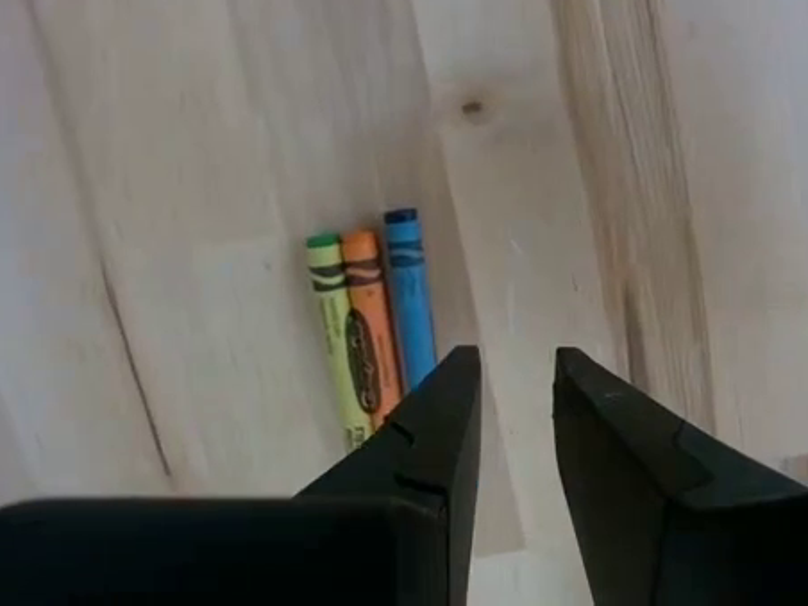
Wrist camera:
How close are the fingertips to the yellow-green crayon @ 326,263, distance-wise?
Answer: 6.1 centimetres, roughly.
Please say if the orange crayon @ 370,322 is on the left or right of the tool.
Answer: Hmm, left.
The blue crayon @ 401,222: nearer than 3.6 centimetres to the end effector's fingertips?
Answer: no
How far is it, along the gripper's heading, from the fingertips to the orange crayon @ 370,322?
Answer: Roughly 3.6 centimetres ahead of the tips.
